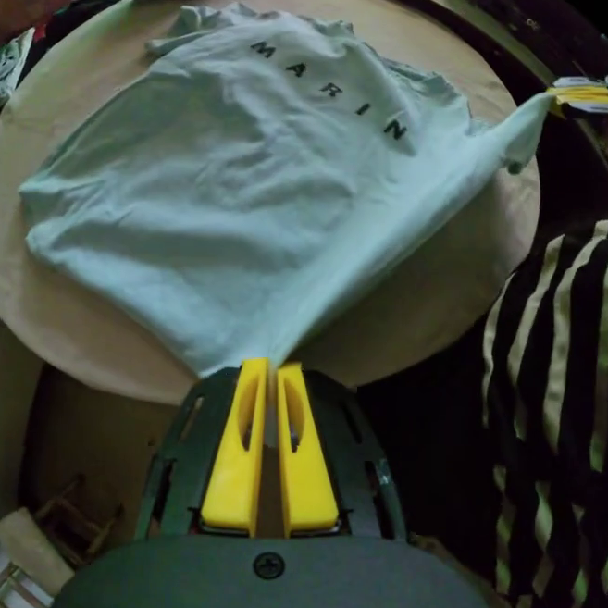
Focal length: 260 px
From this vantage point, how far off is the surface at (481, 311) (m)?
Around 0.232 m.
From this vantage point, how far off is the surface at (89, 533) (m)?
Around 0.626 m.
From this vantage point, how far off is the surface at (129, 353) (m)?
Around 0.189 m.
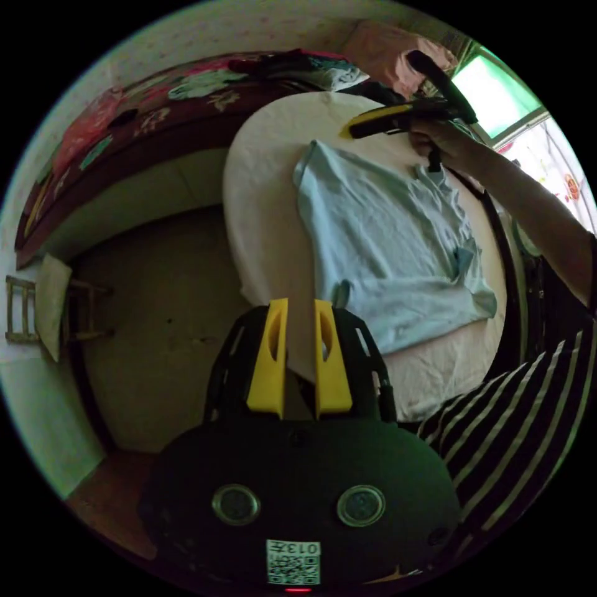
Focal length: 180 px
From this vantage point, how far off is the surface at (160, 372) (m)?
Around 0.737 m.
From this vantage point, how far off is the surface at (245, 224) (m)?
Around 0.195 m.
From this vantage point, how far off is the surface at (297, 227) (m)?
Around 0.208 m.
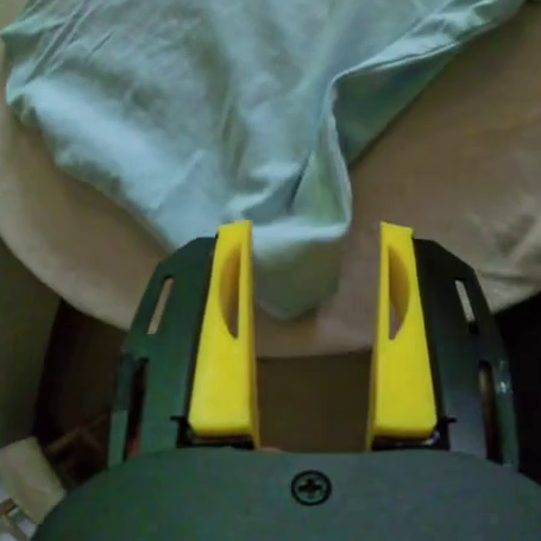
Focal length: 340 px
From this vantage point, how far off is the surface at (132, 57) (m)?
Around 0.208 m.
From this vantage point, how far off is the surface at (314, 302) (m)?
Around 0.188 m.
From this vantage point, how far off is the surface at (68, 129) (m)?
Around 0.210 m.
